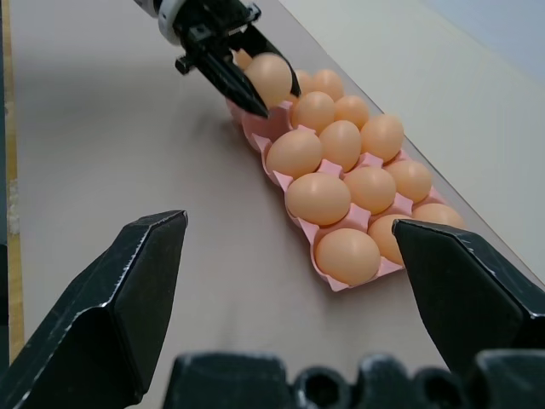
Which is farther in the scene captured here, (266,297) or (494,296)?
(266,297)

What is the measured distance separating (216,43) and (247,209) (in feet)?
0.45

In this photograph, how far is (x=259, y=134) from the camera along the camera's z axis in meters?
0.30

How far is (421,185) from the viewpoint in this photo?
0.27 metres

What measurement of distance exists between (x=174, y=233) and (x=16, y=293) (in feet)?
0.56

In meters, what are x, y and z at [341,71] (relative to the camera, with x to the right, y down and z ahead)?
(0.102, -0.188, 0.474)

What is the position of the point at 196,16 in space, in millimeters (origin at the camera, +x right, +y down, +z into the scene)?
(-58, -149, 266)

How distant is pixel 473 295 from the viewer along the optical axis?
0.07 m

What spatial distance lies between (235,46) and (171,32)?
0.190 feet

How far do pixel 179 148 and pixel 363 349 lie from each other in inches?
8.73

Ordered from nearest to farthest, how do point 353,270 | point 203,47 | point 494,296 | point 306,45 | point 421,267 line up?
point 494,296 → point 421,267 → point 353,270 → point 203,47 → point 306,45

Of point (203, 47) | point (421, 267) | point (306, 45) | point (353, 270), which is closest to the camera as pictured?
point (421, 267)

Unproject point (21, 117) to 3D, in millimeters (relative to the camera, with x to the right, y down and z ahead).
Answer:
(-217, -76, 292)

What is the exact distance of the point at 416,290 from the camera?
3.60 inches

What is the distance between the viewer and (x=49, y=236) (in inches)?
8.87

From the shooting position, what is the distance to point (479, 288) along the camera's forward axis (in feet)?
0.22

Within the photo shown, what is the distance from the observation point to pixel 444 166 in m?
0.37

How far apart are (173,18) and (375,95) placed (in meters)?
0.28

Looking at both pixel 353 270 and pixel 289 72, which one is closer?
pixel 353 270

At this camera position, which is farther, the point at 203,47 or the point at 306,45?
the point at 306,45

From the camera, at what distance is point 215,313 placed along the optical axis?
0.21 meters

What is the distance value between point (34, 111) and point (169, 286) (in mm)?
303

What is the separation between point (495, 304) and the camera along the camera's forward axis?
6.2 centimetres
